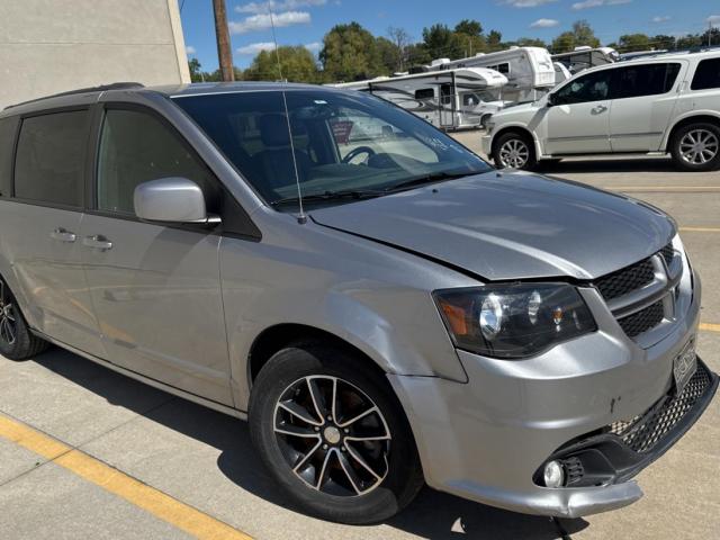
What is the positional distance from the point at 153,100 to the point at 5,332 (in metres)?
2.57

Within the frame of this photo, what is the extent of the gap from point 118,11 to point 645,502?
17.2 m

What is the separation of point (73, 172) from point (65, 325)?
907mm

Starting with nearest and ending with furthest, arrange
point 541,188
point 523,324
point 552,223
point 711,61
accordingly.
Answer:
point 523,324
point 552,223
point 541,188
point 711,61

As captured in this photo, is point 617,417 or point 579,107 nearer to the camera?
point 617,417

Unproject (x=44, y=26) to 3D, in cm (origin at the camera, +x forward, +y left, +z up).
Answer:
(1527, 723, 558)

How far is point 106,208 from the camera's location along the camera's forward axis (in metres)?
3.41

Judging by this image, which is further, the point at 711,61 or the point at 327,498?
the point at 711,61

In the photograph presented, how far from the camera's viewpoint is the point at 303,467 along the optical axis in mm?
2758

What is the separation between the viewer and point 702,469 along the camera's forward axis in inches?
113

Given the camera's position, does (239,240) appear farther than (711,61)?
No

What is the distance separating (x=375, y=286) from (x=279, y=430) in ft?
2.74

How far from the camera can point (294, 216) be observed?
268cm

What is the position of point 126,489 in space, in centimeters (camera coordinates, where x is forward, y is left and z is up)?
(310, 108, -102)

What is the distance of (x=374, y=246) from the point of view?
241 cm

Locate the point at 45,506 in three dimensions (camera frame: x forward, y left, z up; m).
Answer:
(3.02, 1.43, -1.07)

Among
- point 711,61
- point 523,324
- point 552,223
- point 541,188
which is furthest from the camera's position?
point 711,61

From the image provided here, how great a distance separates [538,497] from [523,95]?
89.9 ft

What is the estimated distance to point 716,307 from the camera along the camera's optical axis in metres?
4.73

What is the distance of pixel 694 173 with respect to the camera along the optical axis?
1061cm

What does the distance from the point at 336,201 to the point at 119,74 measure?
51.7 feet

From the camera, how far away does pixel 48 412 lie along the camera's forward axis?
3969 mm

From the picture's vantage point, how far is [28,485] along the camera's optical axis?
10.5ft
